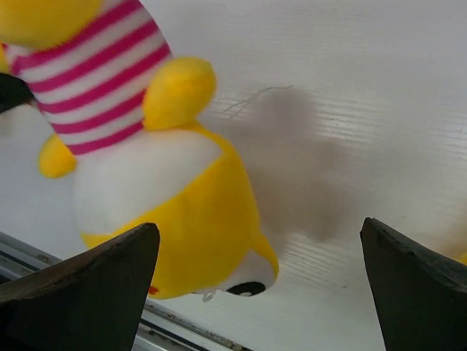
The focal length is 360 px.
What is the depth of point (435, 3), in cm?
25.0
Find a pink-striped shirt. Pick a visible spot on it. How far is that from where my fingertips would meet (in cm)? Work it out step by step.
Where the fingertips would meet: at (259, 228), depth ≈ 14.9 cm
Pink-striped shirt: at (89, 82), depth ≈ 15.5 cm
Ahead = object depth - fingertip depth = 15.5 - 14.9 = 0.6 cm
Right of the fingertips ≈ -7.5 cm
Down from the fingertips ≈ -6.4 cm
Straight-line distance = √(ahead² + right² + down²) = √(0.6² + (-7.5)² + (-6.4)²) = 9.9 cm
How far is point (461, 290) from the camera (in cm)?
7.5
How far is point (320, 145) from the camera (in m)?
0.282
